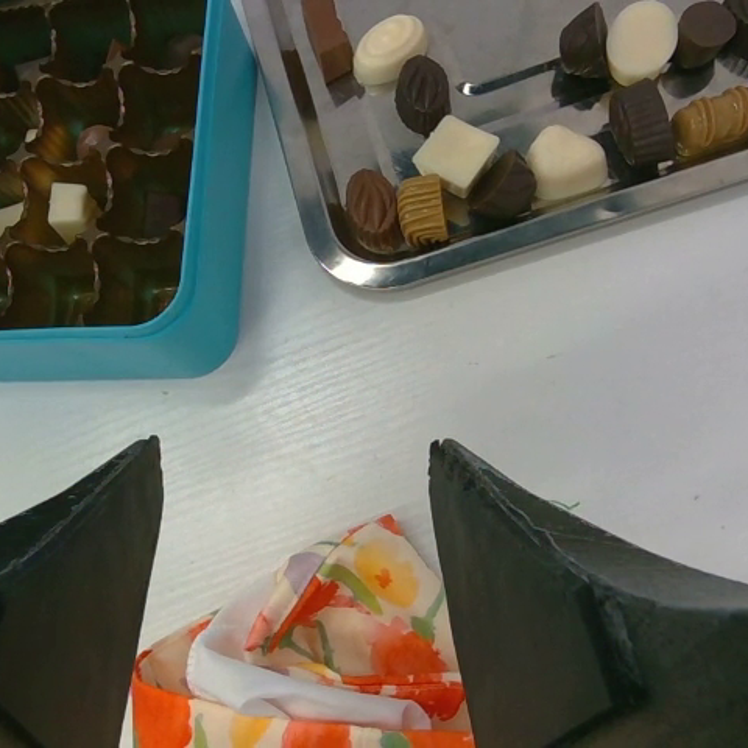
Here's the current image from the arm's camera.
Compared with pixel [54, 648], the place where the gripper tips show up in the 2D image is higher.
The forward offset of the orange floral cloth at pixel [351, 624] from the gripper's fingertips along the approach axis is 0.5 cm.
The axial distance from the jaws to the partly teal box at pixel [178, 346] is 9.9 cm.
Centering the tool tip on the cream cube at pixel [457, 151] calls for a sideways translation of 6.8 cm right.
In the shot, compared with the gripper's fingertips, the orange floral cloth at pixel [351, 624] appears lower.
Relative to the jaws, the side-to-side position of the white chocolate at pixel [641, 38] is 14.6 cm right.
